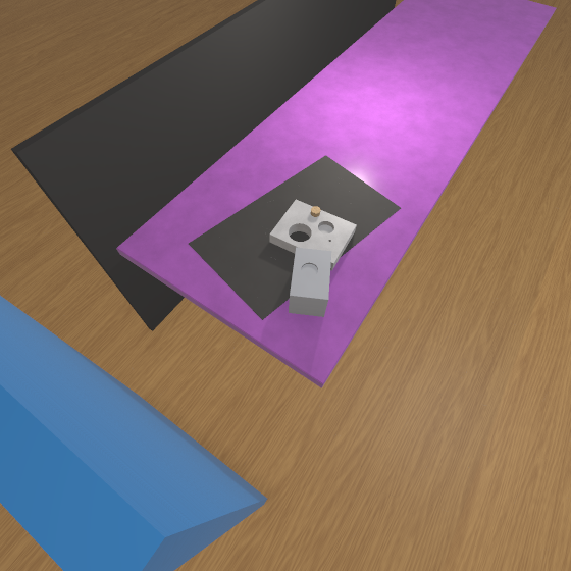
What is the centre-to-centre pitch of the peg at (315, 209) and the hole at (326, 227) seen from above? roughly 5 cm
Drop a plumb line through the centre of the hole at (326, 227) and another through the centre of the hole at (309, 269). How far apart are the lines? roughly 16 cm
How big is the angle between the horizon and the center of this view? roughly 59°
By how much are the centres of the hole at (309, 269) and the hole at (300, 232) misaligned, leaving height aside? roughly 13 cm
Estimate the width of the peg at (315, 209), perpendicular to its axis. roughly 2 cm
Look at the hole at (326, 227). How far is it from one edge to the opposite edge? roughly 4 cm
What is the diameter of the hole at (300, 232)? roughly 5 cm
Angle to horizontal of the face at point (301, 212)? roughly 0°
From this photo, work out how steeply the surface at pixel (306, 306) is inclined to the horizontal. roughly 90°
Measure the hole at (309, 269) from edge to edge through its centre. roughly 3 cm
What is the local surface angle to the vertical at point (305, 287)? roughly 90°
